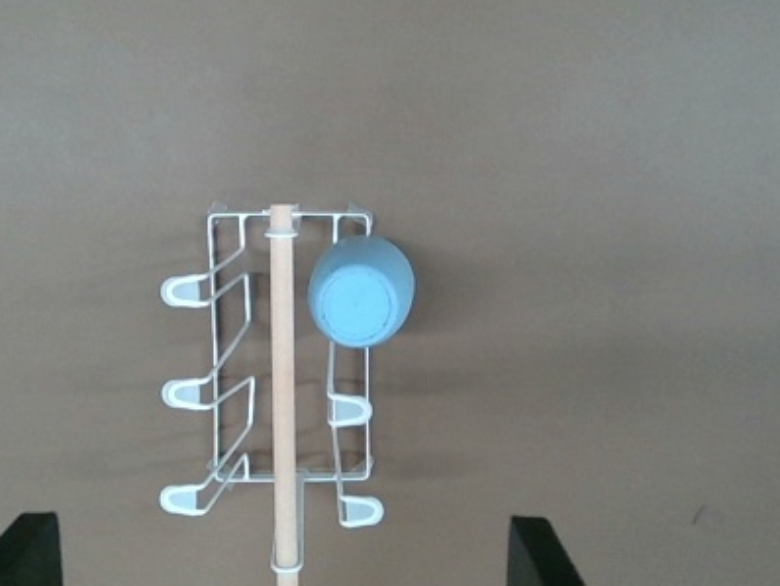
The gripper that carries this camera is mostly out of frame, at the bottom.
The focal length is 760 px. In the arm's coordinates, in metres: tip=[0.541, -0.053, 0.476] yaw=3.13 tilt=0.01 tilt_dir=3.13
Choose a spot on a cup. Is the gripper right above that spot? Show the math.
Cup: pixel (363, 291)
Where the gripper would land: (312, 299)
Gap right in the image ≈ 0.035 m
Gap up in the image ≈ 0.023 m
Image right, in the arm's axes = (cos(yaw), sin(yaw)) = (cos(3.13), sin(3.13)) = (-1.000, 0.012)
Image up, in the arm's axes = (-sin(yaw), cos(yaw)) = (-0.012, -1.000)
Move = gap right × image right + gap up × image up = 0.035 × (-1.000, 0.012) + 0.023 × (-0.012, -1.000) = (-0.035, -0.023) m
New position = tip + move = (0.541, -0.053) + (-0.035, -0.023) = (0.506, -0.076) m
Length of the move = √((-0.035)² + (-0.023)²) = 0.042 m
Lined up (within 0.02 m)? 0.042 ≥ 0.02, so no
